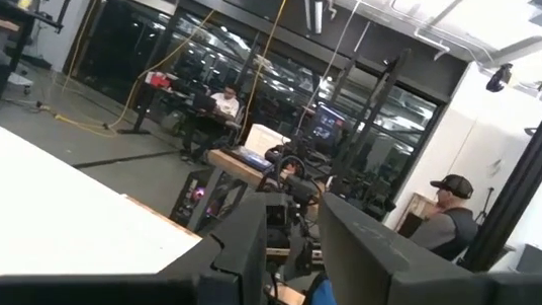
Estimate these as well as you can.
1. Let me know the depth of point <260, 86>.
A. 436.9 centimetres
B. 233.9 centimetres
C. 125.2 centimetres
A
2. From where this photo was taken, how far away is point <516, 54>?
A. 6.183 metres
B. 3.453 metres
B
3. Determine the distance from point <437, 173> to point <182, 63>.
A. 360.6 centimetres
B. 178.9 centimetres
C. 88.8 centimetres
A
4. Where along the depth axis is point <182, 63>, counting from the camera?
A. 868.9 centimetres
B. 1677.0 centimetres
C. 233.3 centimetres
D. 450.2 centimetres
D
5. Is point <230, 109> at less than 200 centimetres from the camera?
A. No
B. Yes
A
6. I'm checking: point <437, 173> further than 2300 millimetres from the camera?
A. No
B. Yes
B
